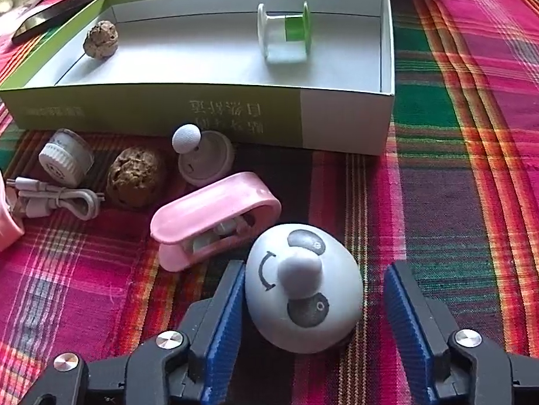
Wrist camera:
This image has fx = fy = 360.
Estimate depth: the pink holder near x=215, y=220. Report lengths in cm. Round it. 12cm
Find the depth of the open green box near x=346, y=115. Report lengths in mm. 144mm
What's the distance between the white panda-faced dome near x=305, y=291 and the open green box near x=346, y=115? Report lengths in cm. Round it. 7cm
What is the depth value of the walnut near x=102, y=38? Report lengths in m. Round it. 0.21m
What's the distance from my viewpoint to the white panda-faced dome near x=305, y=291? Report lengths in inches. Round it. 4in
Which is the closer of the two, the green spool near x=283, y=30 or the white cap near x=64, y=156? the white cap
